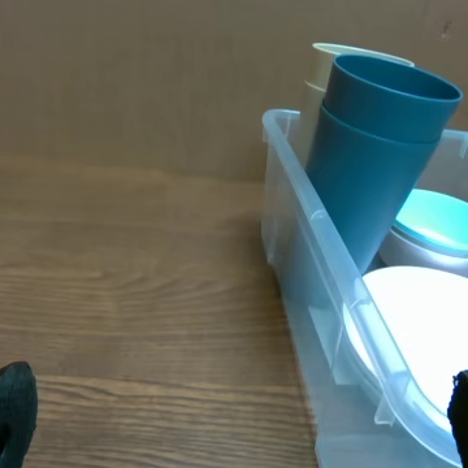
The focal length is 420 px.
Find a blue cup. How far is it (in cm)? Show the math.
Location: (391, 99)
Edges: (328, 84), (451, 115)
Span in pixels = sqrt((451 - 328)^2 + (115 - 84)^2) = 127 px
True span ≈ 8.2 cm
Distance = focal length * true span / span in pixels = 420 * 8.2 / 127 = 27.1 cm
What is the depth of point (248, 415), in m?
0.282
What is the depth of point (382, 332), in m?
0.172
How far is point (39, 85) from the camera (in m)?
0.540
